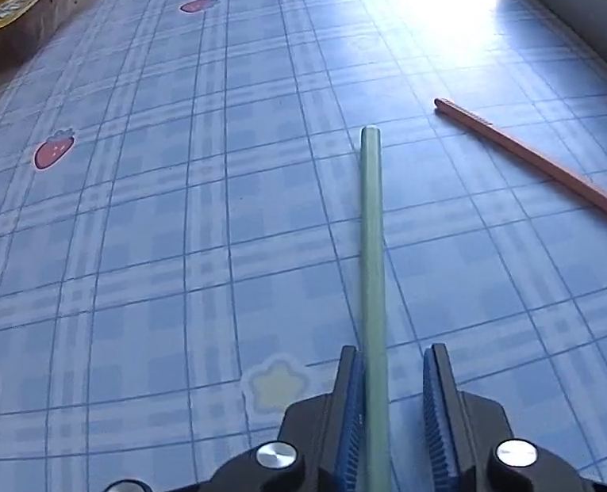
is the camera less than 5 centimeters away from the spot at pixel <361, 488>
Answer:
no
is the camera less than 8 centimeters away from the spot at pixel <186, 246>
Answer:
no
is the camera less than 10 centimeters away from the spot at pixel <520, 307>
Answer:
no
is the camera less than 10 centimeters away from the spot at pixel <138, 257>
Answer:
no
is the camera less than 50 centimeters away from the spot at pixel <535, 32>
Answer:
yes
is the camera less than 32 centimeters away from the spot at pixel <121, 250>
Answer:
yes
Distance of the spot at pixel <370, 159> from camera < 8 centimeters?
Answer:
no
